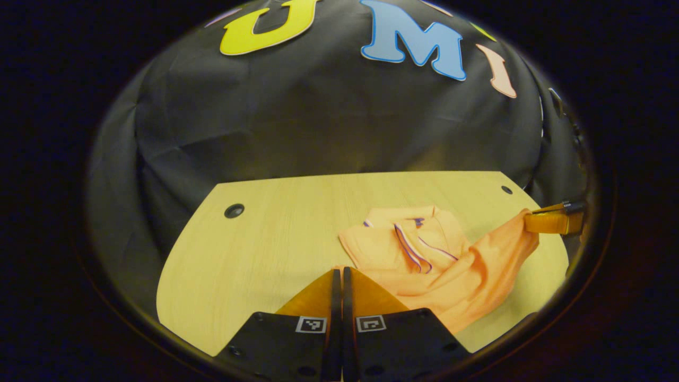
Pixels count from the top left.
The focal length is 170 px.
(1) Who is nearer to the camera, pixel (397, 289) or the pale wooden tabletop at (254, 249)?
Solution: Pixel (397, 289)
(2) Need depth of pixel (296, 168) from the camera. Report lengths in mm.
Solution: 476 mm
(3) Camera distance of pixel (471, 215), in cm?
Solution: 32.7 cm
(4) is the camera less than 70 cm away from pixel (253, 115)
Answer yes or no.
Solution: Yes
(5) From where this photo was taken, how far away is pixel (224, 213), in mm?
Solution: 357 mm
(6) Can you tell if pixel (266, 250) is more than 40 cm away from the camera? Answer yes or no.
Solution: No
